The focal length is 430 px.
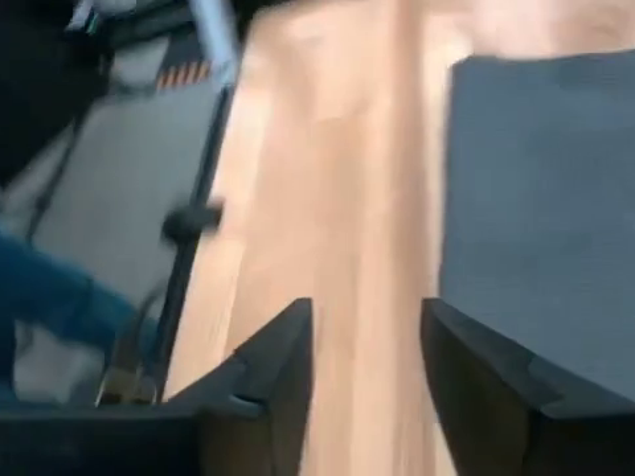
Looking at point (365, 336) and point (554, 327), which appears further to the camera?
point (365, 336)

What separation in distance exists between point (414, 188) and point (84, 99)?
2299mm

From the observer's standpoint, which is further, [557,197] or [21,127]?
[21,127]

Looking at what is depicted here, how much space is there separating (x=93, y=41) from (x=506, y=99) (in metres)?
0.500

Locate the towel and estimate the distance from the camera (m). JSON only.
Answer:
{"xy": [605, 198], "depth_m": 0.238}

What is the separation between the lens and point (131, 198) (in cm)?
172.5

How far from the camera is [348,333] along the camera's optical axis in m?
0.263

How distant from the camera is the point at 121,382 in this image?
0.904ft

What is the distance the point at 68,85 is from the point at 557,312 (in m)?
2.383

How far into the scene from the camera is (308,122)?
36.1 cm

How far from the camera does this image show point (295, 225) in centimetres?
31.6

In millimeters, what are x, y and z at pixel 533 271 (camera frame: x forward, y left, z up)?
(236, -121, -19)

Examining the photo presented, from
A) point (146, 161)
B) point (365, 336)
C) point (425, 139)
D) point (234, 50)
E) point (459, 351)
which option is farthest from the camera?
point (146, 161)

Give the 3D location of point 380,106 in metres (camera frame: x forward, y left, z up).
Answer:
(0.337, -0.050, 0.104)

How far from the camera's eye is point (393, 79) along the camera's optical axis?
0.345 meters

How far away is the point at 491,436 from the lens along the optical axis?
0.220 feet

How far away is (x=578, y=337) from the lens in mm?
213

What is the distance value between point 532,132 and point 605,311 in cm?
12.2
